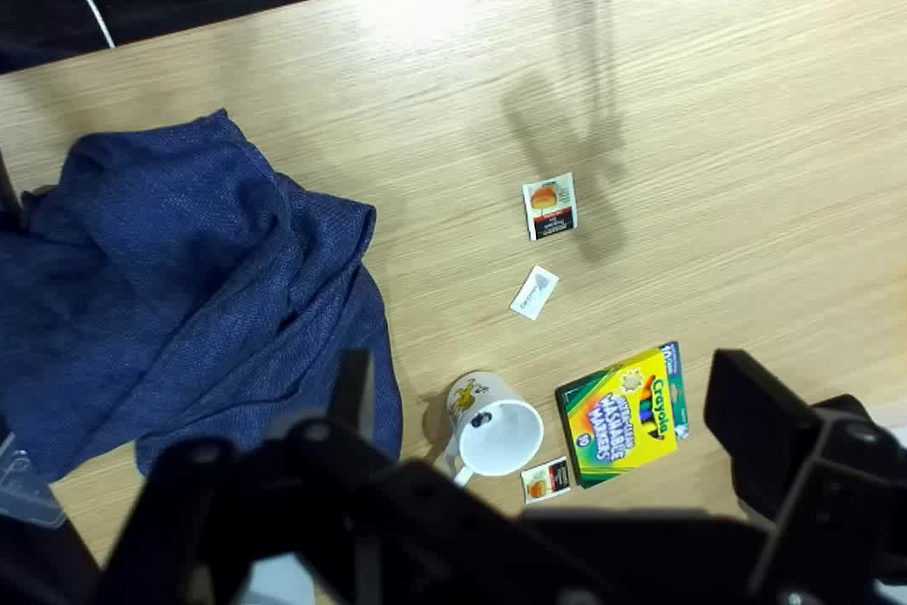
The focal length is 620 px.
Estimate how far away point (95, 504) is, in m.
0.676
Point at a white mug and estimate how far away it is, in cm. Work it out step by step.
Location: (497, 425)
Edge pixels: (493, 373), (496, 475)
Size in the image = √((496 − 493)² + (475 − 373)²) = 102 px
Physical size ≈ 11.4 cm
Depth = focal length × physical size / size in the image = 620 × 11.4 / 102 = 69.3 cm
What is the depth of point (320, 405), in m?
0.664
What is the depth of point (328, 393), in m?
0.667
